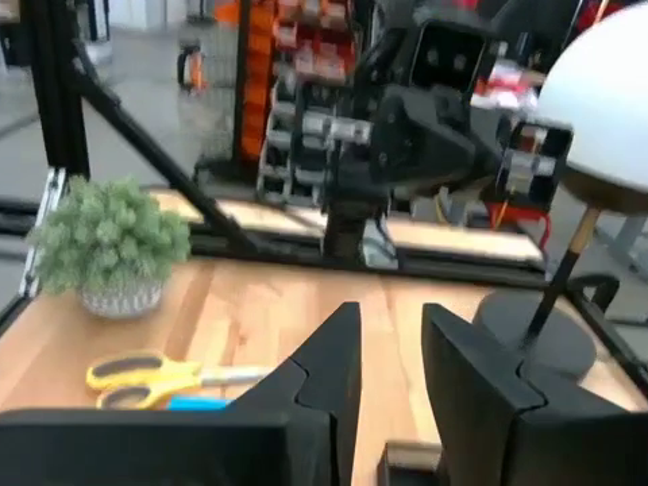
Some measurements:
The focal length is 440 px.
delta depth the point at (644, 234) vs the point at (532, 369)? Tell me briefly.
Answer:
The gap is 110.9 inches.
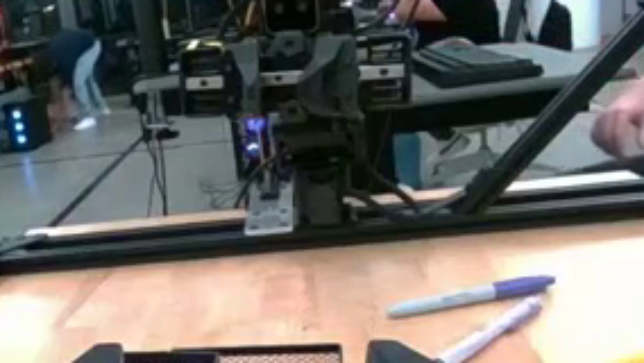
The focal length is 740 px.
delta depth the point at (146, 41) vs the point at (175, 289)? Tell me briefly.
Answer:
The gap is 23.0 inches.
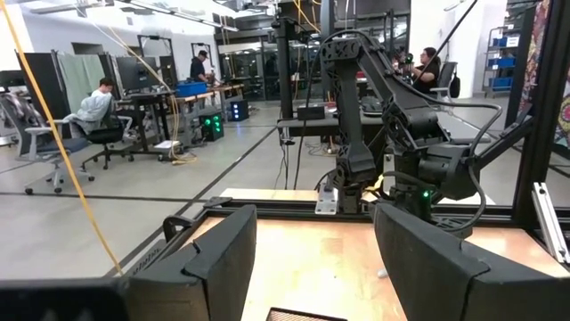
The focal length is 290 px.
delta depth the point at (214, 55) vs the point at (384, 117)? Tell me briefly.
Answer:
The gap is 204.8 inches.
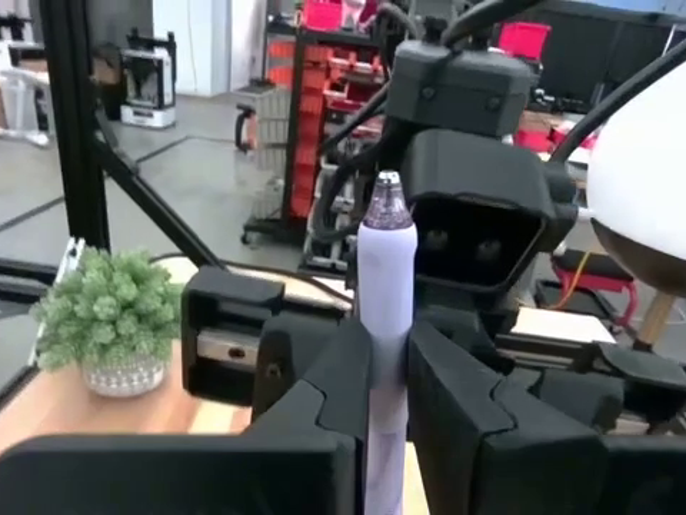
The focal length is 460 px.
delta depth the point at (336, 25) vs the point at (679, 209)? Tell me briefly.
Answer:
The gap is 71.8 inches.
